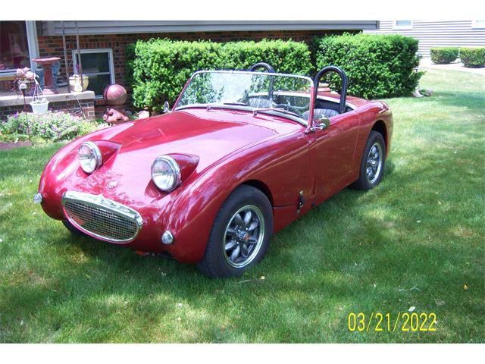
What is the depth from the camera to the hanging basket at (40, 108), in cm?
789.8
